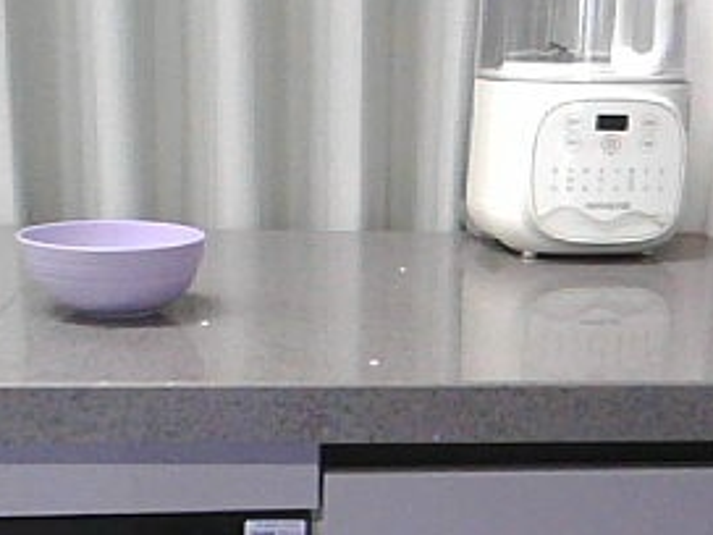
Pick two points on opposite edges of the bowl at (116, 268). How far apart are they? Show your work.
True size ≈ 11.6 cm
Edge pixels: (27, 268), (195, 268)
Size in the image = 195 - 27 = 168 px
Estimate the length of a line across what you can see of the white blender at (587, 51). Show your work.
True size ≈ 21.2 cm
Edge pixels: (479, 46), (683, 56)
Size in the image = √((683 - 479)² + (56 - 46)²) = 204 px
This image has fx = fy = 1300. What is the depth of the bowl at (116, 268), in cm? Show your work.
Distance = focal length × true size / size in the image = 1300 × 11.6 / 168 = 89.8 cm
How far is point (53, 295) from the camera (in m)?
0.933
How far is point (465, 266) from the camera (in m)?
1.216
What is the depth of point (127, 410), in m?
0.794
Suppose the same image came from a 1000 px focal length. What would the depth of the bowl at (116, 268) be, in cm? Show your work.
Distance = focal length × true size / size in the image = 1000 × 11.6 / 168 = 69.0 cm
